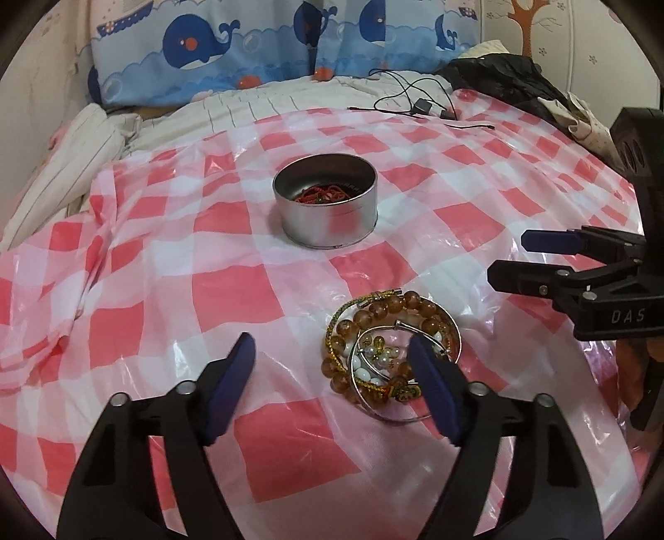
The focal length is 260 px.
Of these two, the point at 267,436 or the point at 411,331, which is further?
the point at 411,331

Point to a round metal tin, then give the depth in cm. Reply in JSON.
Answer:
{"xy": [326, 206], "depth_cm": 19.7}

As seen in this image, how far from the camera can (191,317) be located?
0.142m

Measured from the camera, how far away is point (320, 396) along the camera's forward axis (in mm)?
129

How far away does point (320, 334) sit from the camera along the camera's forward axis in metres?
0.156

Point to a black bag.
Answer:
(506,79)

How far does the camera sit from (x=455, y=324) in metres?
0.152

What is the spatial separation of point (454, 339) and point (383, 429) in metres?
0.074

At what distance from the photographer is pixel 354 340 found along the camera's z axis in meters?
0.150

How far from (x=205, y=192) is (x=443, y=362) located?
0.333m

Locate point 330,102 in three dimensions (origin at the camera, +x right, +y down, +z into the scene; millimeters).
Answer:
(0, -435, 561)

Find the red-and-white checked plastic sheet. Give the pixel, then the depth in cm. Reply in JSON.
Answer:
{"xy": [166, 308], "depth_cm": 14.7}

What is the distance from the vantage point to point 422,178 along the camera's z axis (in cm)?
27.5

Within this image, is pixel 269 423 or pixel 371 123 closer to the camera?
pixel 269 423

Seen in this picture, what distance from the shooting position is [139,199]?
29.2cm

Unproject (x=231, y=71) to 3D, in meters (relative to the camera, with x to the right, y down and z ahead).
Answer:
(-0.350, -0.708, 0.655)

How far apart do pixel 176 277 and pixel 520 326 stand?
25.5cm

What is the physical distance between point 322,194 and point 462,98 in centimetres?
67.9

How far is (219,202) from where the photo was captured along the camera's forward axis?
25.5 cm
